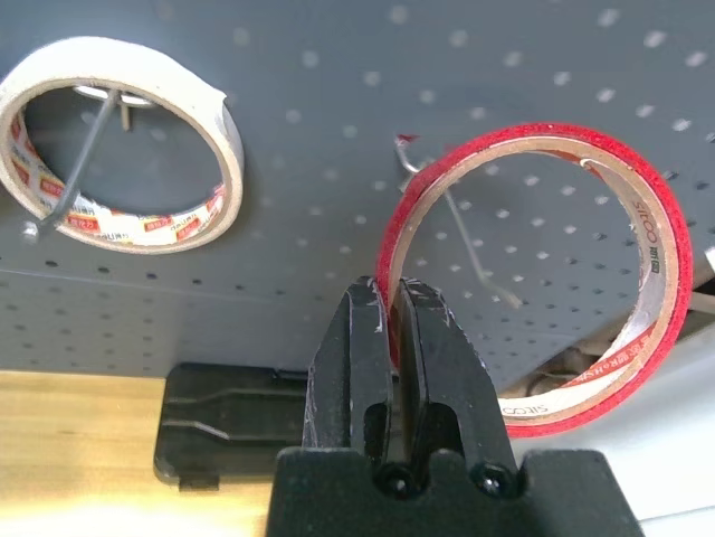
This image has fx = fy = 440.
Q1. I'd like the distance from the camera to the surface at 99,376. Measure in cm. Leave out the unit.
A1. 34.6

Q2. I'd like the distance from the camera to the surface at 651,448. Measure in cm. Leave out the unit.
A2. 49.4

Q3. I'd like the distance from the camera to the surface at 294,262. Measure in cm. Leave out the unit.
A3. 25.6

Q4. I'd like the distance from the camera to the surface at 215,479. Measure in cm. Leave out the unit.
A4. 32.1

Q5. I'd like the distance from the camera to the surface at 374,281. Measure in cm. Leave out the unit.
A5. 12.5

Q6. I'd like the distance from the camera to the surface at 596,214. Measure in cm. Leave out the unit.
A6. 25.3

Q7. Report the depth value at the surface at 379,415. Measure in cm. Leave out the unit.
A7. 8.4

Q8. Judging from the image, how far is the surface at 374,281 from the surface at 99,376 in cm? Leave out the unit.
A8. 31.1

